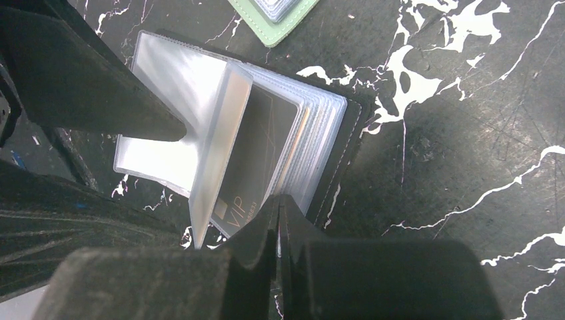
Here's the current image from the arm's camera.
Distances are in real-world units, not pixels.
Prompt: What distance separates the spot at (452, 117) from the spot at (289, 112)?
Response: about 7.5 cm

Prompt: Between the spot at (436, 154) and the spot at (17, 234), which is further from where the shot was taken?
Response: the spot at (436, 154)

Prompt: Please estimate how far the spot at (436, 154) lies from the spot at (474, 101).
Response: about 2.8 cm

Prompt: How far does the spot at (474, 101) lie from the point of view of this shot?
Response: about 12.7 cm

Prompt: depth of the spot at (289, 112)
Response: about 13.6 cm

